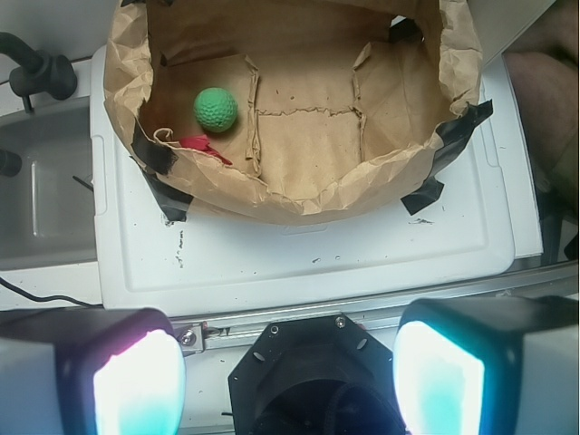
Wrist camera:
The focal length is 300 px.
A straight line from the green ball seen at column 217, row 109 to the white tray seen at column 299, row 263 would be 6.4 inches long.
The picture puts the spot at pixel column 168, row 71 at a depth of 11.9 inches.
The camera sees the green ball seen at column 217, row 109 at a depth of 10.6 inches.
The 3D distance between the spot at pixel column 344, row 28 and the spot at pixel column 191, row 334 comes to 13.3 inches.
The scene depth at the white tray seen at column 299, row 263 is 11.3 inches.
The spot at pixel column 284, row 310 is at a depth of 11.2 inches.
